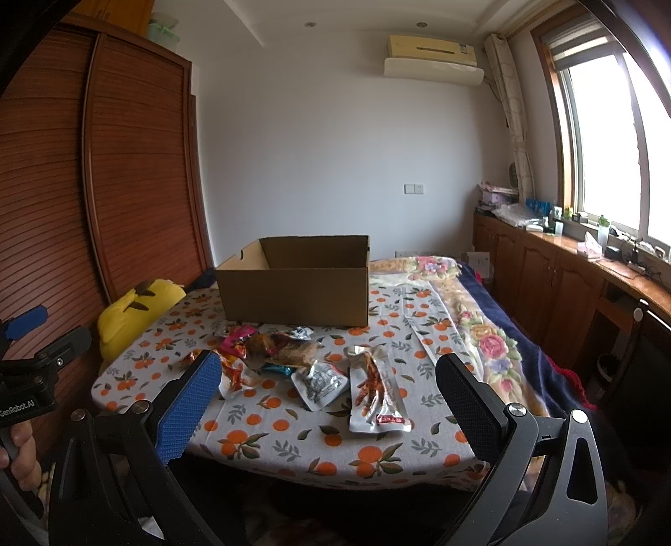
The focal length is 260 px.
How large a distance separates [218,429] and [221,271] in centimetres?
30.3

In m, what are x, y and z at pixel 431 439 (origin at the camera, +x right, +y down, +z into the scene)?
(0.121, 0.191, 0.244)

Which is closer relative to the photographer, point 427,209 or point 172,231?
point 172,231

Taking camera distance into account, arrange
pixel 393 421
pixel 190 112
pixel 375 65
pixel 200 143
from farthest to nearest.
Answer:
pixel 200 143 > pixel 375 65 > pixel 190 112 > pixel 393 421

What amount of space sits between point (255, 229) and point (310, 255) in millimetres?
1806

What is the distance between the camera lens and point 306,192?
84.99 inches

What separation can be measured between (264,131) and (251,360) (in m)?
2.160

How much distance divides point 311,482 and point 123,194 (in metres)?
1.101

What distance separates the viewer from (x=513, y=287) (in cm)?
147.8

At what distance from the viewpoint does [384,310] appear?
0.540m

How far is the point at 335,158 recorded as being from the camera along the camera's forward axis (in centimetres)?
202.7

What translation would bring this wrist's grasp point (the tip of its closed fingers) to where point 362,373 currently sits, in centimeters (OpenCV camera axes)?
(4.8, 10.1, 22.4)

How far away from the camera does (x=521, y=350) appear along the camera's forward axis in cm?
67.8

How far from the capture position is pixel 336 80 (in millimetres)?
1744

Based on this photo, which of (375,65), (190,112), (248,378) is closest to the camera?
(248,378)

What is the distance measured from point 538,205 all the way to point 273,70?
2.471m

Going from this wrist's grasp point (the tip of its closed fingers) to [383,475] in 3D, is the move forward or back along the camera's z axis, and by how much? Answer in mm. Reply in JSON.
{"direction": "forward", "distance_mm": 88}

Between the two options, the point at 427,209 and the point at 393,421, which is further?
the point at 427,209

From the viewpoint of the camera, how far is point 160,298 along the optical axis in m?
0.728

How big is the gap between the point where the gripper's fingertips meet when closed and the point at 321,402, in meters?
0.227

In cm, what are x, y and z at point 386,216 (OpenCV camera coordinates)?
(50.4, -54.0, 217.7)

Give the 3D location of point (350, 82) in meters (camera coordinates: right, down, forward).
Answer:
(0.188, -1.670, 1.743)

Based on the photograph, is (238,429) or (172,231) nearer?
(238,429)

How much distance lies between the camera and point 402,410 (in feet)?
0.942

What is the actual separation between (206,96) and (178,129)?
4.327 feet

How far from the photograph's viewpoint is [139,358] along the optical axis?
39.8 centimetres

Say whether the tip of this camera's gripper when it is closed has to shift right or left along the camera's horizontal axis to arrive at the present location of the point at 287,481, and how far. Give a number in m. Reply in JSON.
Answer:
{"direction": "left", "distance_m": 0.051}
